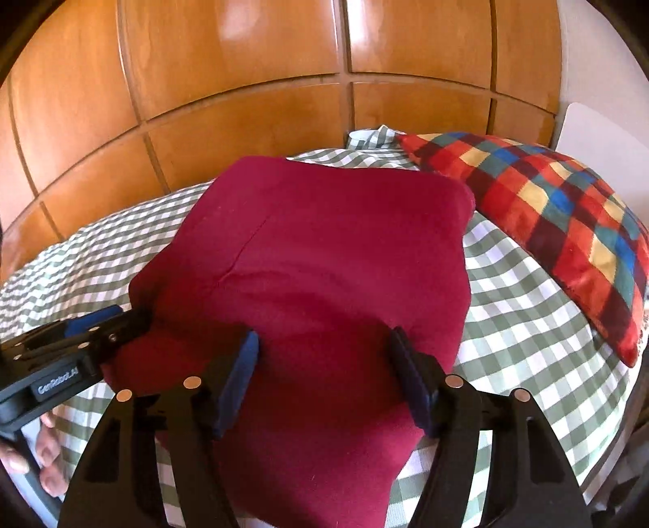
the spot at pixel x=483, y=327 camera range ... 157 mm
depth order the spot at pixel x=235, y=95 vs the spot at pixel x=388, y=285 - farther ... the spot at pixel x=235, y=95
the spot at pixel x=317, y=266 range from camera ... 137 mm
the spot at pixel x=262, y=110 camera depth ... 377 mm
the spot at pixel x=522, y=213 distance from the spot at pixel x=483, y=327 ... 139 mm
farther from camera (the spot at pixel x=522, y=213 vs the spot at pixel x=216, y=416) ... the spot at pixel x=522, y=213
